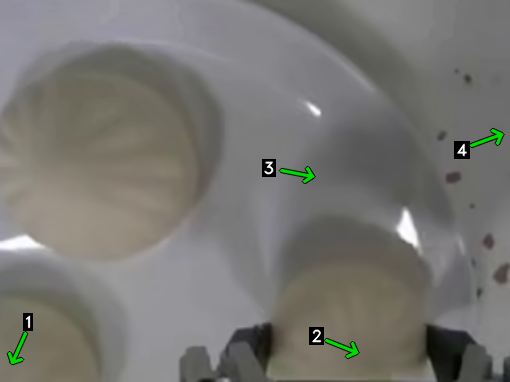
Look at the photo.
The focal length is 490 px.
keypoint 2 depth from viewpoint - 0.204 m
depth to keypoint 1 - 0.214 m
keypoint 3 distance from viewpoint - 0.226 m
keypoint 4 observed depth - 0.235 m
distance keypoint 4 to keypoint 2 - 0.132 m
